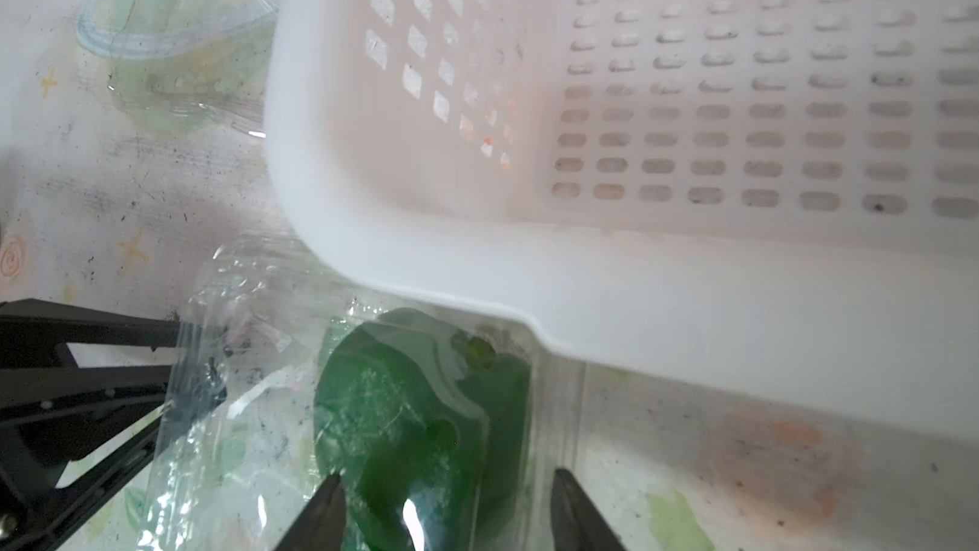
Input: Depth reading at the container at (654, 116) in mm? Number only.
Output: 153
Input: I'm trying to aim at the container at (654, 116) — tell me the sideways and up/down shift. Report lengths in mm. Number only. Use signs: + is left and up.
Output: -78, +63
